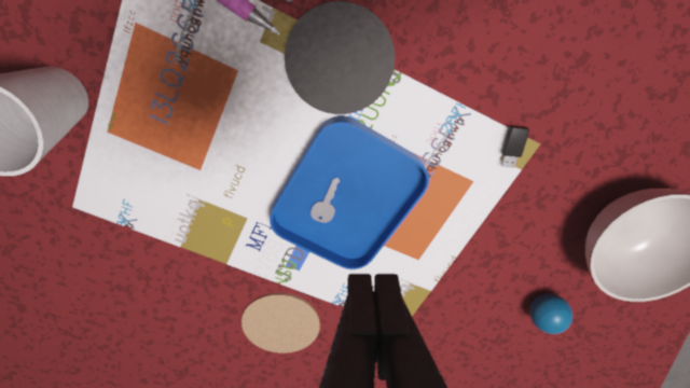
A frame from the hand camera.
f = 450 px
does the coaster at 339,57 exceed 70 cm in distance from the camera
No.
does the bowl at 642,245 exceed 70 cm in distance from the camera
No.
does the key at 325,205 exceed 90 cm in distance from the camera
No.
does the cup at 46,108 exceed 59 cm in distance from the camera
No.
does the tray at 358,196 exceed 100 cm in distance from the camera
No.
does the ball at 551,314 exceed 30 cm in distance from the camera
Yes.
